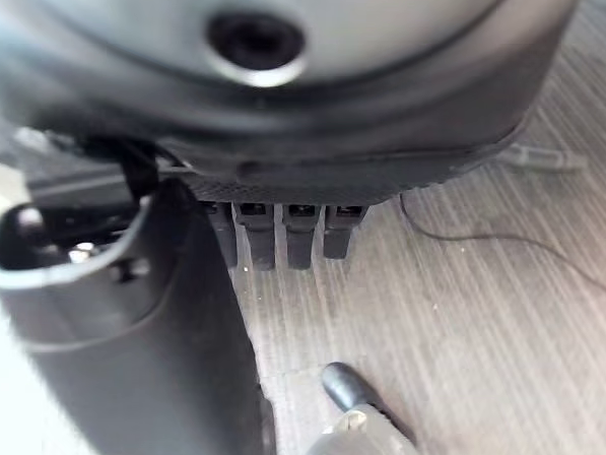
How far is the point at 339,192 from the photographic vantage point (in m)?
0.084

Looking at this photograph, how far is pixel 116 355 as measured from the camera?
54 mm

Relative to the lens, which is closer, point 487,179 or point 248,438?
point 248,438

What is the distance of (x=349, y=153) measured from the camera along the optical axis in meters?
0.062

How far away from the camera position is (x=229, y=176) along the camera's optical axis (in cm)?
7.1

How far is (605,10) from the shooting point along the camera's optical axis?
917mm

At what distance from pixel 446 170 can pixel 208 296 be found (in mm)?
61

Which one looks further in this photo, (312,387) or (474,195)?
(474,195)

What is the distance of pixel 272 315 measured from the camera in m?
0.683

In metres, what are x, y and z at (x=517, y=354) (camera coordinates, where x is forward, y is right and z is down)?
(0.566, 0.400, 0.238)

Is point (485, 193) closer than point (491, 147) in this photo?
No

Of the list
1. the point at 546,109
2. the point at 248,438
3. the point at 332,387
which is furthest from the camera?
the point at 546,109

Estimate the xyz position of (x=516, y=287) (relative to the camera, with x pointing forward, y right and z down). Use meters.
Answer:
(0.619, 0.432, 0.123)

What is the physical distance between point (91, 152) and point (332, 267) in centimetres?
67.1

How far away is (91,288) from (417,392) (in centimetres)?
64.9

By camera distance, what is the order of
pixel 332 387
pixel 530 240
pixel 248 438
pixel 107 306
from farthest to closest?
pixel 530 240 > pixel 332 387 > pixel 248 438 > pixel 107 306

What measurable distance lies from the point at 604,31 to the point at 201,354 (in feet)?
4.444

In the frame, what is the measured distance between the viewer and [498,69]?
0.171 ft

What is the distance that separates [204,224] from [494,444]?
679 millimetres

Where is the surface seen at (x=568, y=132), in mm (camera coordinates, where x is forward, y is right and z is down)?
(757, 655, -233)

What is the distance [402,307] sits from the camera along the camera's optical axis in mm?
639

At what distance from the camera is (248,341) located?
0.085 metres

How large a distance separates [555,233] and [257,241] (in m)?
0.761
